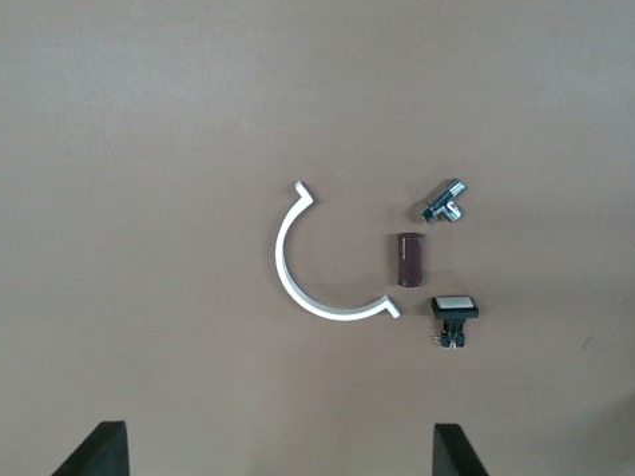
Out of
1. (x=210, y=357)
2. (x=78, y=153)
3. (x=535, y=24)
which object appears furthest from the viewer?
(x=210, y=357)

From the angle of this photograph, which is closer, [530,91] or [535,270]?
[530,91]

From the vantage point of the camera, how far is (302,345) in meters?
0.659

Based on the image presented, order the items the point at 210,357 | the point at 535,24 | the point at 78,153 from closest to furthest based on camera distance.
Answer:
the point at 535,24 < the point at 78,153 < the point at 210,357

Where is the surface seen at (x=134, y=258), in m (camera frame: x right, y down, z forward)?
(-0.229, 0.026, 0.644)

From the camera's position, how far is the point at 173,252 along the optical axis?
2.101 ft

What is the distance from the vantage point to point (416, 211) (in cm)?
62.1

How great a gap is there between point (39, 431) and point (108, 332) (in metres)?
0.185

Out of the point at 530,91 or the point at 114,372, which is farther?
the point at 114,372

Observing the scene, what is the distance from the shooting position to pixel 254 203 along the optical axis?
0.626 m

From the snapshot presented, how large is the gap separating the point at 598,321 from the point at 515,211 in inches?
7.02

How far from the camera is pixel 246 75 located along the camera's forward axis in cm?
59.7

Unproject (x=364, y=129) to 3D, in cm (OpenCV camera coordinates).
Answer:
(5.4, -12.6, 60.5)

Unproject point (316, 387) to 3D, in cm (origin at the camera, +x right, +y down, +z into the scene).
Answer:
(-0.2, 19.5, 67.0)

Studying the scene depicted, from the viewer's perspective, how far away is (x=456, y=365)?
65.8 centimetres

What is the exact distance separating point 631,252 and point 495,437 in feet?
0.955

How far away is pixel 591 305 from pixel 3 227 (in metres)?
0.738

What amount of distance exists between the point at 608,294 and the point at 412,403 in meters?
0.278

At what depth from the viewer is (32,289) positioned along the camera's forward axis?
0.656m

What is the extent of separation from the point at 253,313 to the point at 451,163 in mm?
302

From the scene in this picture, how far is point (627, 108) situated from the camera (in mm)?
592

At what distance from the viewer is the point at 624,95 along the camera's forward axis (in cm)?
58.9

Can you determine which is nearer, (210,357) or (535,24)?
(535,24)
